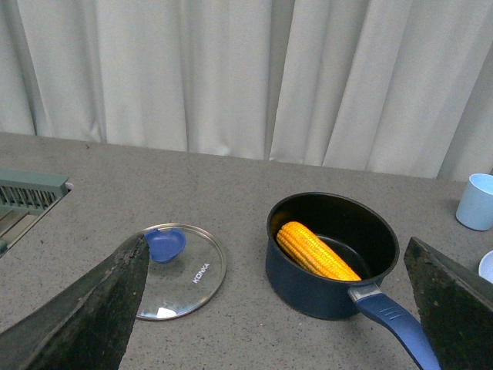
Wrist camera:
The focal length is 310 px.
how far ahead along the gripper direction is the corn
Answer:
approximately 24.0 cm
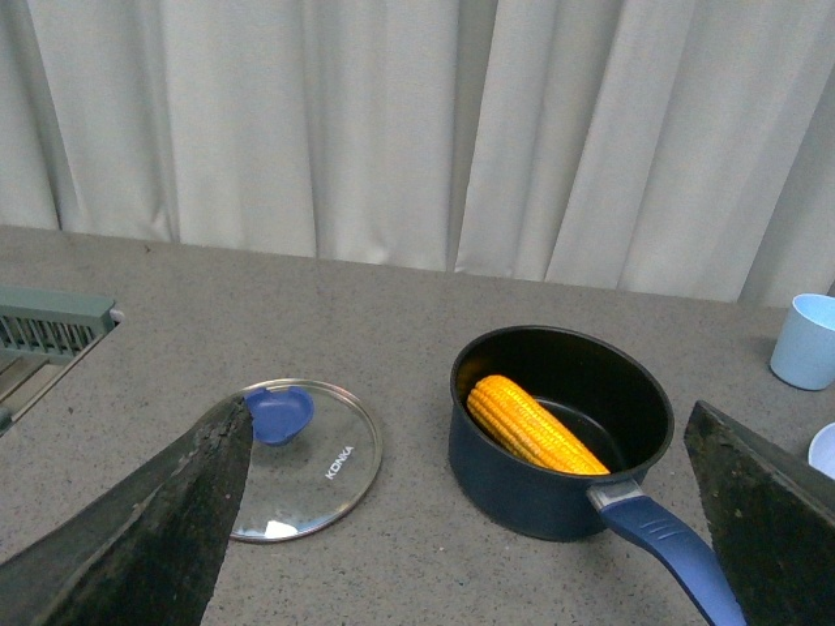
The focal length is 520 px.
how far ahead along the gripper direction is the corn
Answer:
approximately 23.6 cm
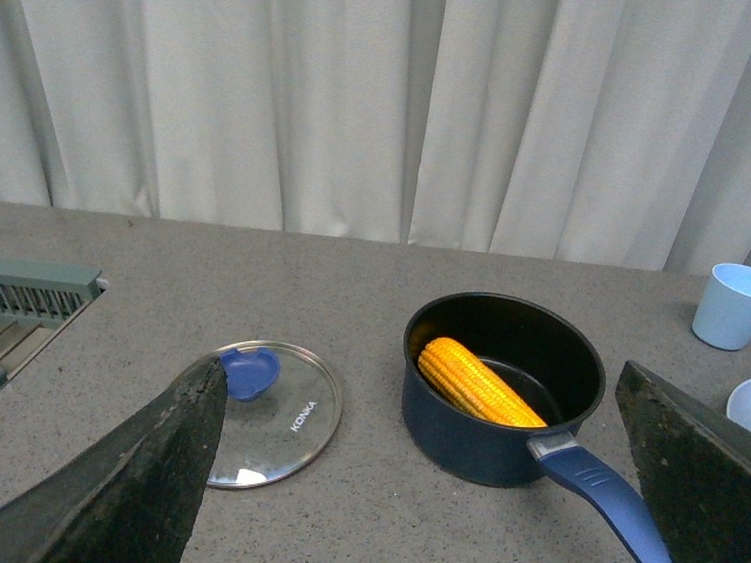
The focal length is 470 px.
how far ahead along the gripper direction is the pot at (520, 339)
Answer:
approximately 31.1 cm
